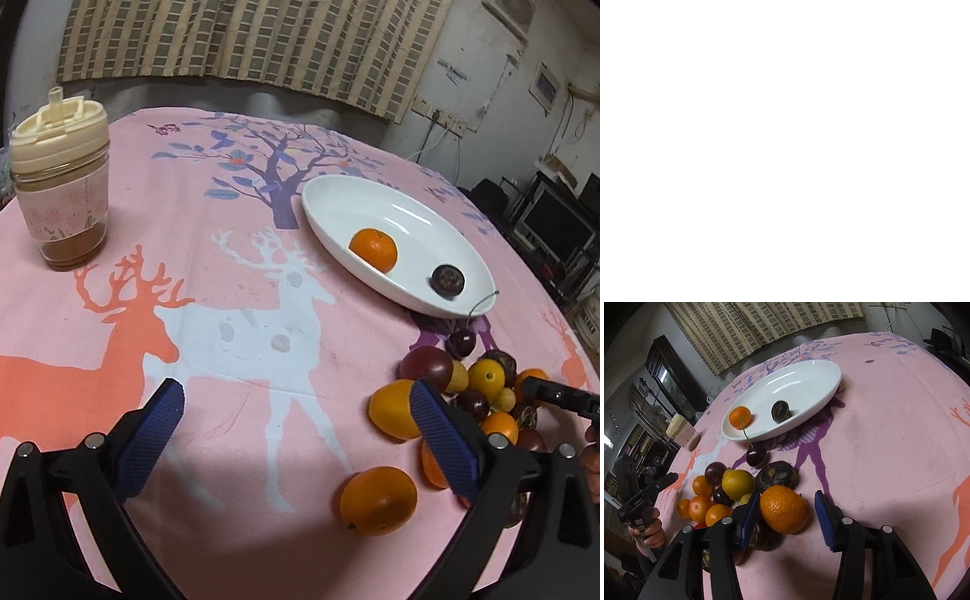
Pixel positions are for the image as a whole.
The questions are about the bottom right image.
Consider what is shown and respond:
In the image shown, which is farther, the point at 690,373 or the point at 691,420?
the point at 691,420

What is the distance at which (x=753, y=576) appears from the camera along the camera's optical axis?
100mm

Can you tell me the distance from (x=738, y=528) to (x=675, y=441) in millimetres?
434

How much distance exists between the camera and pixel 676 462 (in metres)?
0.408

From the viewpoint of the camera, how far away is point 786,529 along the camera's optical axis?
0.098 meters

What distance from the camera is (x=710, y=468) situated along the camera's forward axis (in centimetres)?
18.6

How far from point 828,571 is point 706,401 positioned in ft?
6.142

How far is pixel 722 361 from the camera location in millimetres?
948

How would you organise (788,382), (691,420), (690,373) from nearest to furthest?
(788,382)
(690,373)
(691,420)

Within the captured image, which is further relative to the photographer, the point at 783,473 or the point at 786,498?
the point at 783,473

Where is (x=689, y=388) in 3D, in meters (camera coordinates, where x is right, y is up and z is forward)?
(-1.146, 0.816, 1.192)

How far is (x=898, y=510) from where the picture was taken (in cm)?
8.2

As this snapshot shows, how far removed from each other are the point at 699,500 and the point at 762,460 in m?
0.109

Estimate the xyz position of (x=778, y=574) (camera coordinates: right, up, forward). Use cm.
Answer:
(-0.8, -10.4, 9.4)

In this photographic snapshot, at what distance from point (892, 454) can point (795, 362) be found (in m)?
0.445

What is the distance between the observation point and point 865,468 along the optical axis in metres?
0.120

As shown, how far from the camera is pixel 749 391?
1.091ft
